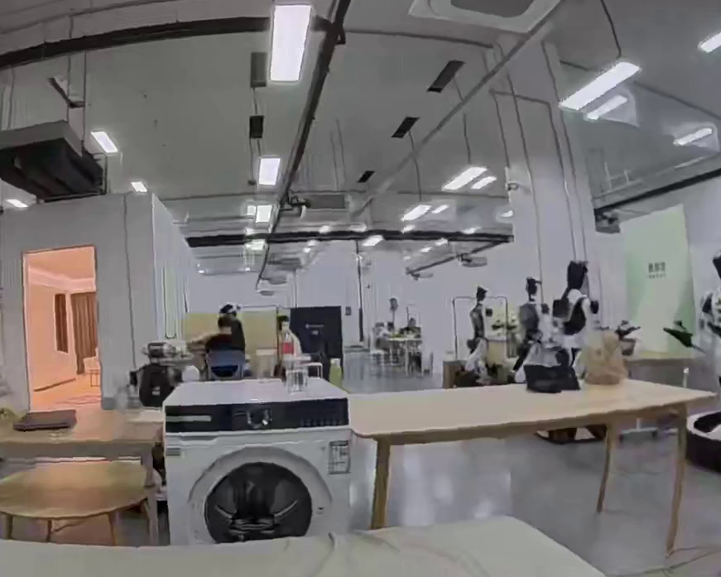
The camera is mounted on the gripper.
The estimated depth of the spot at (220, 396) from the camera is 141 centimeters.
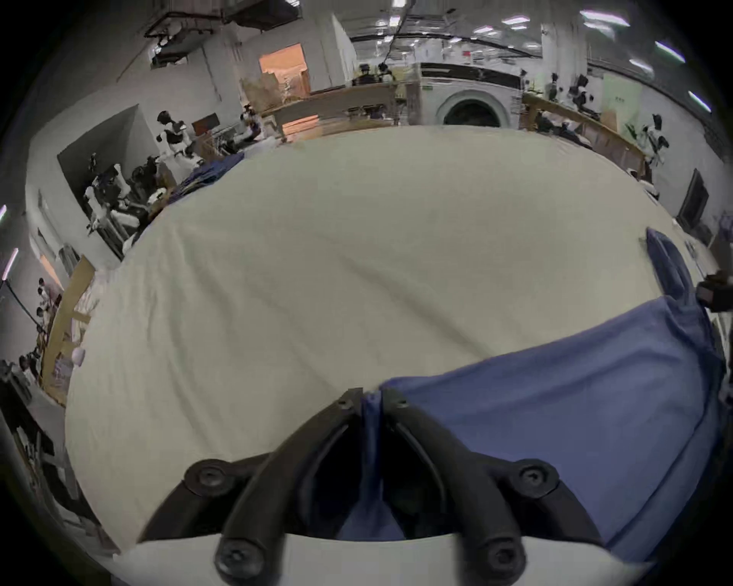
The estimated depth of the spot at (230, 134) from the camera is 251 centimeters.
